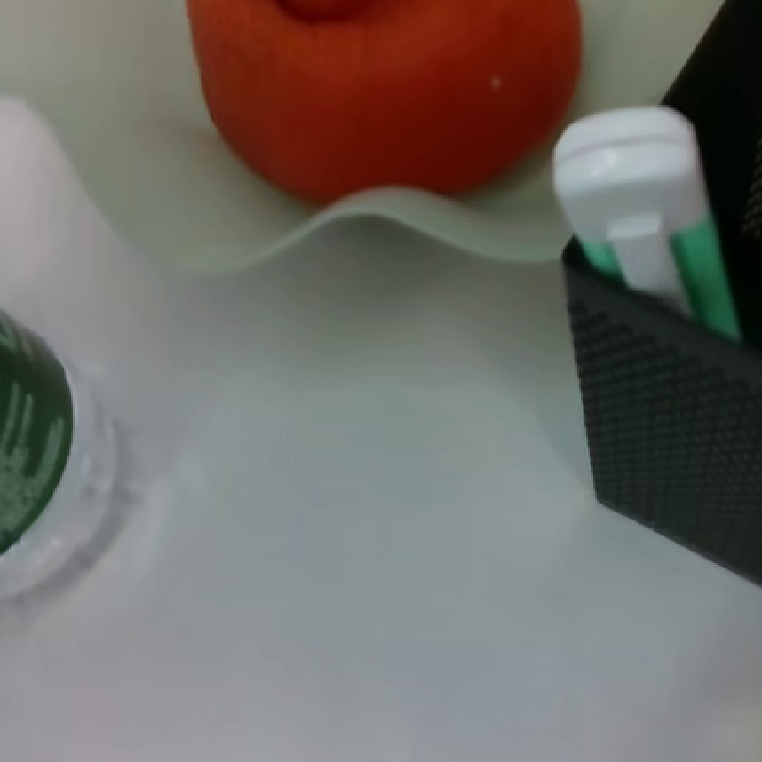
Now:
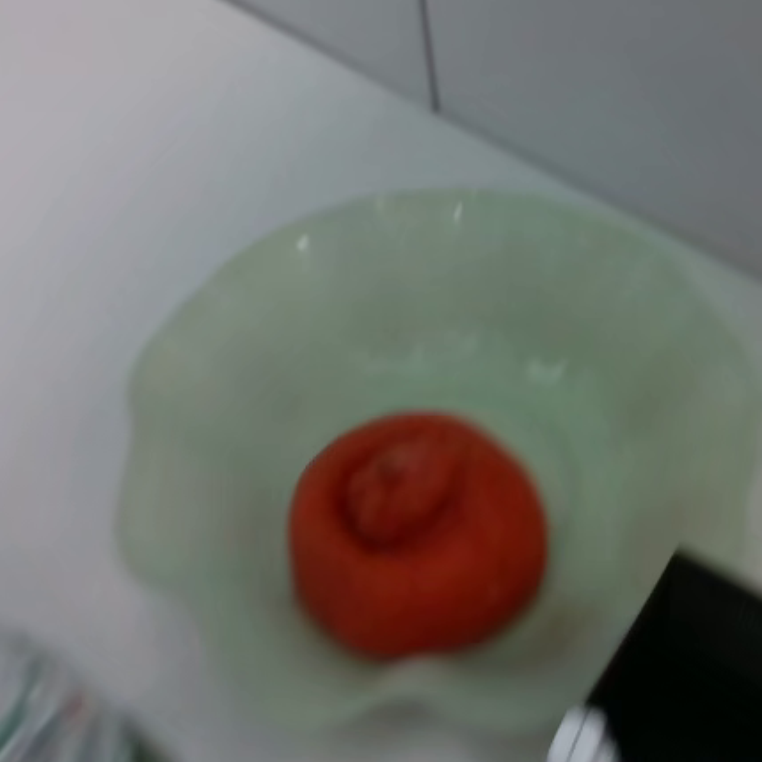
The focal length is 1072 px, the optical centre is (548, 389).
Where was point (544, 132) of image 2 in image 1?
out of view
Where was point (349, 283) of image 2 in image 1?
out of view
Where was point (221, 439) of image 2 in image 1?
out of view
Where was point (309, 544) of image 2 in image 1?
[210, 15]
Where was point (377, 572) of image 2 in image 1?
[314, 48]
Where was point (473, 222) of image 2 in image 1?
out of view
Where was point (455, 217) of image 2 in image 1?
out of view
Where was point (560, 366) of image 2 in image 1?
out of view
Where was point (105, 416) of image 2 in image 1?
out of view
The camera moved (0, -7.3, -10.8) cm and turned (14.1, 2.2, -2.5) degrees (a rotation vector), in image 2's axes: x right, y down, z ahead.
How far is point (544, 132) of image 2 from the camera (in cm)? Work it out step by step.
Same point in image 1: out of view, so can't triangulate
Estimated depth ~ 49.3 cm
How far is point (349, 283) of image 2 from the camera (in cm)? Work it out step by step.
Same point in image 1: out of view, so can't triangulate
Estimated depth ~ 42.3 cm
